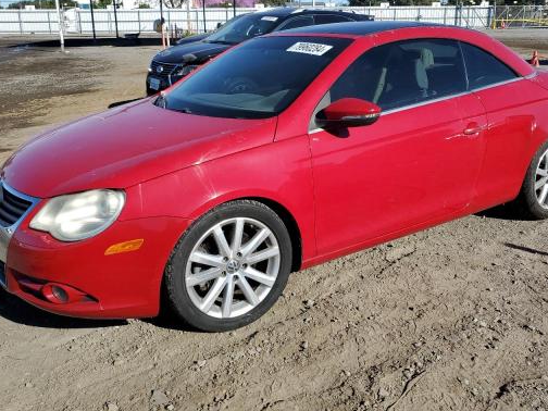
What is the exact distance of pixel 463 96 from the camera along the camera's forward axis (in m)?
4.01

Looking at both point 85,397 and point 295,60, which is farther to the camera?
point 295,60

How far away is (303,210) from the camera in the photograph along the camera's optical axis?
3314 mm

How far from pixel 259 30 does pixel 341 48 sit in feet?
22.6

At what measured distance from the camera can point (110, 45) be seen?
3269cm

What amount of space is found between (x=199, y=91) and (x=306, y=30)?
959 millimetres

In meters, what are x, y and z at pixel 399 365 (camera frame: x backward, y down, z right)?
(-2.89, 0.79, 0.62)

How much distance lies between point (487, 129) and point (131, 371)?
9.17 feet

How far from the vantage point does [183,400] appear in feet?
8.84

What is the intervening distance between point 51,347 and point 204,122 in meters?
1.50

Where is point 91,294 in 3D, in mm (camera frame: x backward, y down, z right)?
(-2898, 436, -897)

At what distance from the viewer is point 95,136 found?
354 centimetres

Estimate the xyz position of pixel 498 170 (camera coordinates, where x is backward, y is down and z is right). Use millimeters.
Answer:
(-4212, -257, 1628)

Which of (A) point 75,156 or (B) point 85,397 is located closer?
(B) point 85,397

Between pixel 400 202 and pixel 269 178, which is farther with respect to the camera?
pixel 400 202

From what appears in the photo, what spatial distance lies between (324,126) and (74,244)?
4.96 feet

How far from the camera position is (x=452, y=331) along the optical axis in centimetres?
320

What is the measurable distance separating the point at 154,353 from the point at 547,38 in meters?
36.1

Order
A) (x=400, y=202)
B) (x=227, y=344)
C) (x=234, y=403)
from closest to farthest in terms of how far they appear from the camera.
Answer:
(x=234, y=403) < (x=227, y=344) < (x=400, y=202)

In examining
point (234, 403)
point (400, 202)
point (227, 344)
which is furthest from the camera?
point (400, 202)

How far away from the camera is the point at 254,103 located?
3626mm

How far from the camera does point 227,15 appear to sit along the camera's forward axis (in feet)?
157

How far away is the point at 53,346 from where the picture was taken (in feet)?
10.3
